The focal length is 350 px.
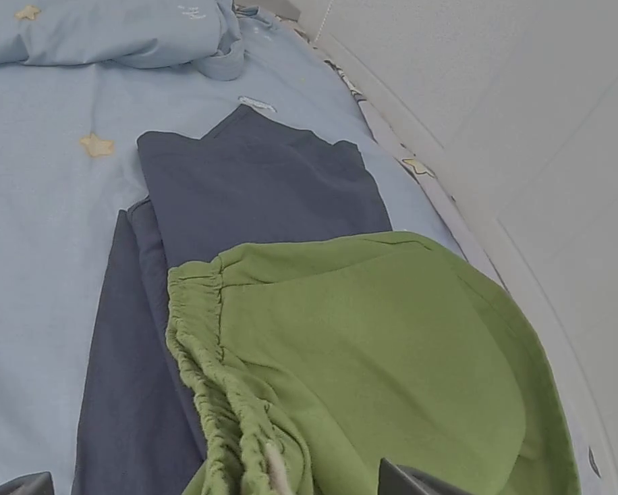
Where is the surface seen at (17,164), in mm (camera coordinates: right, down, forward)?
(-231, -79, 222)

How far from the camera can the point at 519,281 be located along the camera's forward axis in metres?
0.390

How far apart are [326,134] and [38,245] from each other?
1.191 ft

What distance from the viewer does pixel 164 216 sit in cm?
23.1

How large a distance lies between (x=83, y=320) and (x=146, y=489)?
0.104 m

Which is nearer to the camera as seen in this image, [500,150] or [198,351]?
[198,351]

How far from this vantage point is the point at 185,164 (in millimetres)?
279

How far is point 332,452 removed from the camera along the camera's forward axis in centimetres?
14.4

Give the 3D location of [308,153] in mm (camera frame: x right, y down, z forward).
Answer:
(2, -99, 378)

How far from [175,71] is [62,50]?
154mm

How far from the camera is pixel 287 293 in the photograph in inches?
7.77

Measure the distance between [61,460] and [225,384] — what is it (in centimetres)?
9.5

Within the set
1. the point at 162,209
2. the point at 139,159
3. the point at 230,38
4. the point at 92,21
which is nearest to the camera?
the point at 162,209

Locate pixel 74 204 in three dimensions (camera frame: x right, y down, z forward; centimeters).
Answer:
(-16.9, -3.7, 22.0)

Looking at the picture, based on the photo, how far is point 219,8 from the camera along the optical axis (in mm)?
517

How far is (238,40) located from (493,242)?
0.469 meters

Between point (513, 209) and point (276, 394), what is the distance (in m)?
0.381

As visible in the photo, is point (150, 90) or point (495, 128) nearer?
point (150, 90)

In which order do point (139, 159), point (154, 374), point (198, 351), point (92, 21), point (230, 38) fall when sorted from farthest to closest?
point (230, 38) > point (92, 21) > point (139, 159) > point (154, 374) > point (198, 351)

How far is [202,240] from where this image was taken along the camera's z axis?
23.2 centimetres

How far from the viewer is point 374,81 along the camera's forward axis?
65.8 centimetres

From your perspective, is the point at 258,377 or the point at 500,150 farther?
the point at 500,150

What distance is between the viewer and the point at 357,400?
173mm
